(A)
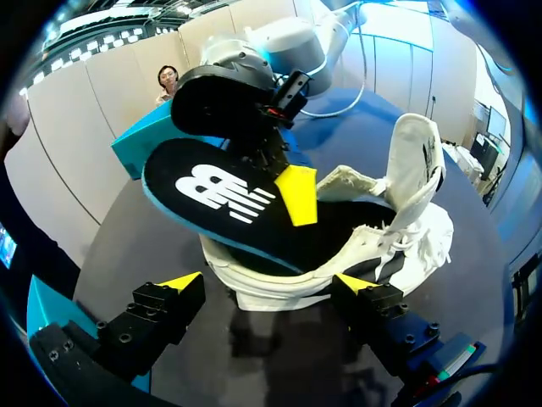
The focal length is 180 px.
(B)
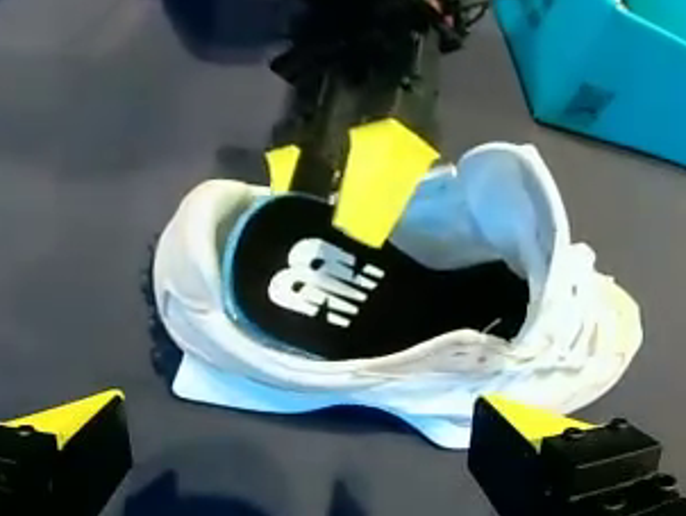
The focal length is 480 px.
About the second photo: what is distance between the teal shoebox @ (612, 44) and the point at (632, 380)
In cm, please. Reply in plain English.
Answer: The Euclidean distance from the teal shoebox @ (612, 44) to the point at (632, 380) measures 26.4 centimetres.
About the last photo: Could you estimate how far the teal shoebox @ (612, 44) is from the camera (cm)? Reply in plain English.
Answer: Seen from the camera, the teal shoebox @ (612, 44) lies at a depth of 31.8 centimetres.
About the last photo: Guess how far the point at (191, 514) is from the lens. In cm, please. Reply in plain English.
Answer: The point at (191, 514) has a depth from the camera of 21.5 centimetres.
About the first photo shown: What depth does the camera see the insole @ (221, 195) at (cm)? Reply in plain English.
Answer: The picture puts the insole @ (221, 195) at a depth of 9.9 centimetres.
